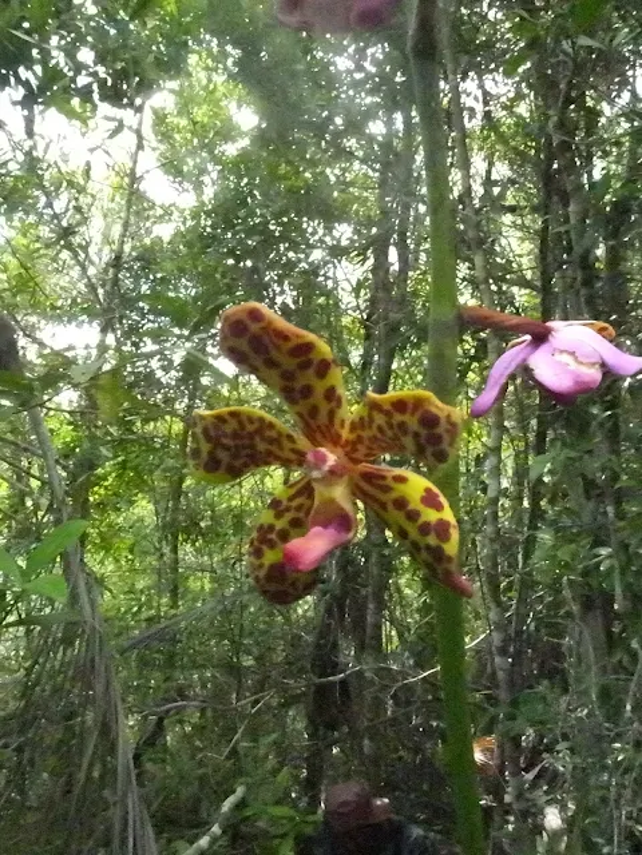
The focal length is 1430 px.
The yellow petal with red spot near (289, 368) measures 11 millimetres across.
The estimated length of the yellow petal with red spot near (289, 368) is 27 millimetres.
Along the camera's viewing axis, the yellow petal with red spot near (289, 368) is 238 millimetres out.
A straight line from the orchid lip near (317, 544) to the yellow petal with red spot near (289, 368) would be 34 millimetres long.
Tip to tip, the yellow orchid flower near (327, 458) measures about 62 millimetres.
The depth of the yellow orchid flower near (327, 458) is 245 millimetres.
